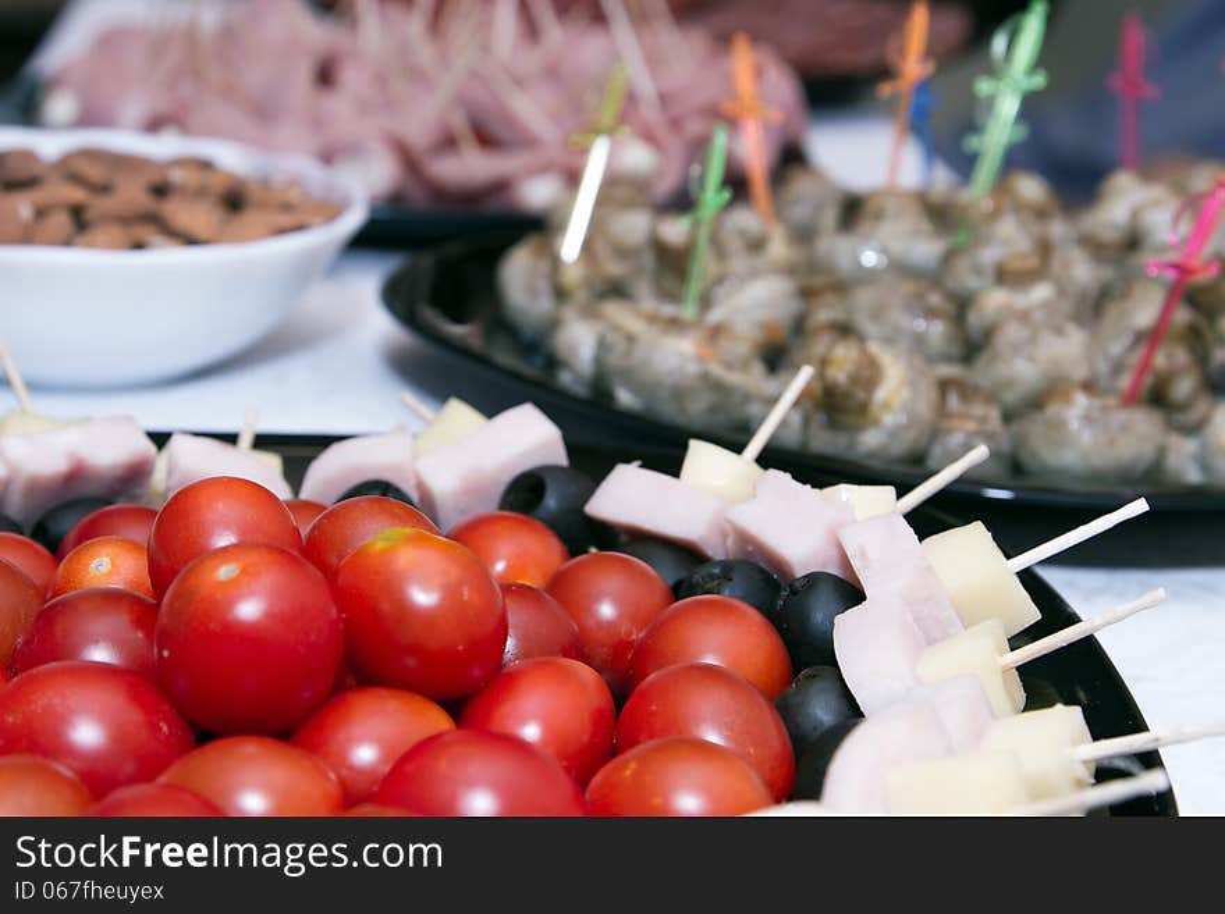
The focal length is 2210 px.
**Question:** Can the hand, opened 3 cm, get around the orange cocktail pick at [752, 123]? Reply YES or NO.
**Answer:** YES.

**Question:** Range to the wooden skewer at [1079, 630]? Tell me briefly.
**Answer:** Roughly 36.9 cm.

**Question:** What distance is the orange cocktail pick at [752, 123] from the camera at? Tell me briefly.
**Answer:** About 66.5 cm from the camera.

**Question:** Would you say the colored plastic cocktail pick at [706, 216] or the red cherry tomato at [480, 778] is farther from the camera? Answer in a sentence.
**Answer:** The colored plastic cocktail pick is deeper.

